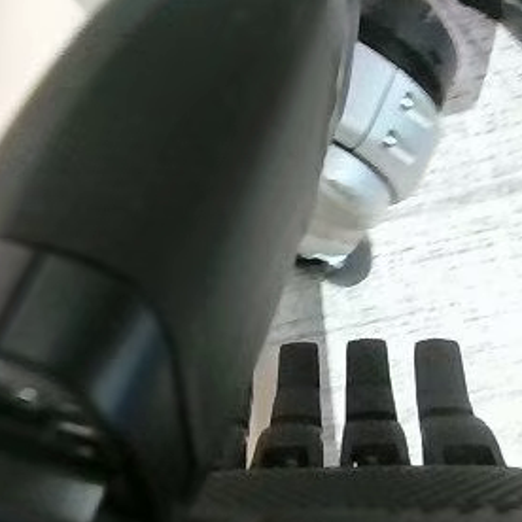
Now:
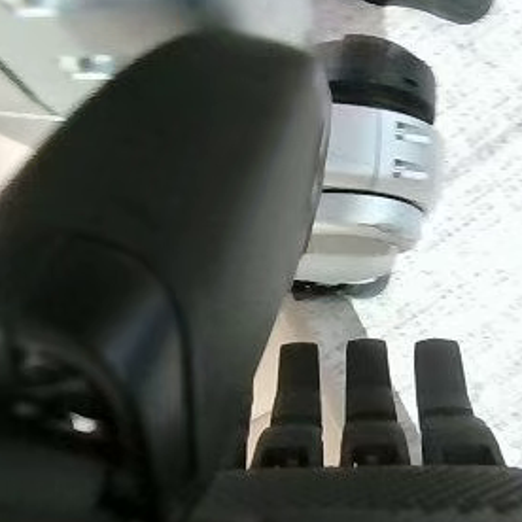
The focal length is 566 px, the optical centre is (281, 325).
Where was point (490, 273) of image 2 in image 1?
[463, 309]
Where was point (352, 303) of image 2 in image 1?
[321, 288]
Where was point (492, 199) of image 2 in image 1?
[493, 239]
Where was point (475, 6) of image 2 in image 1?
out of view
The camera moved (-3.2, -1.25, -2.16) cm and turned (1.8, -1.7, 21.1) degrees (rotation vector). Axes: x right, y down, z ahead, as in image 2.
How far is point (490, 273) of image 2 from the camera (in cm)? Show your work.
Same point in image 1: (463, 309)
Lens distortion: small
Without the rotation = (463, 309) rotated by (-1.8, 1.7, -21.1) degrees = (466, 258)
Parallax in x = 466 - 490 = -24 px
Pixels from centre = 466 - 281 = 185 px
Depth = (focal length · move right - pixels from centre · move ahead) / parallax = (566 · (-3.2) - 185 · (-2.16)) / (-24) = (-1811.2 - (-399.6)) / (-24) = -1411.6 / (-24) = 58.8 cm
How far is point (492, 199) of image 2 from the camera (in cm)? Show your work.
Same point in image 1: (493, 239)
Lens distortion: small
Without the rotation = (493, 239) rotated by (-1.8, 1.7, -21.1) degrees = (468, 182)
Parallax in x = 468 - 492 = -24 px
Pixels from centre = 468 - 281 = 187 px
Depth = (focal length · move right - pixels from centre · move ahead) / parallax = (566 · (-3.2) - 187 · (-2.16)) / (-24) = (-1811.2 - (-403.92)) / (-24) = -1407.28 / (-24) = 58.6 cm
